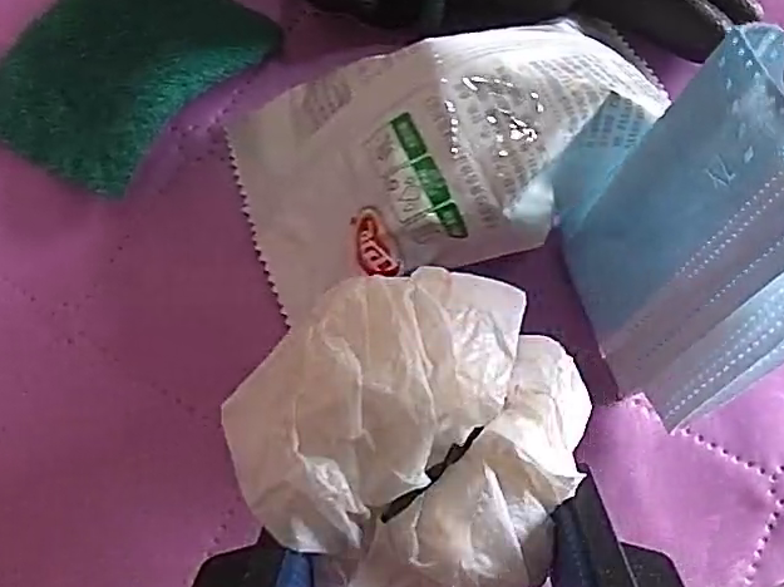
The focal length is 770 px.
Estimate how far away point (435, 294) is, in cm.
10.5
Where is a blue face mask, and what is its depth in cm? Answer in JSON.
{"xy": [719, 235], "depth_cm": 13.8}
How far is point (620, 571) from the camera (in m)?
0.09
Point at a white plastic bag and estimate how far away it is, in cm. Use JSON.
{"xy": [419, 156], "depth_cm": 16.4}
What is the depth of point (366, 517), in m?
0.10
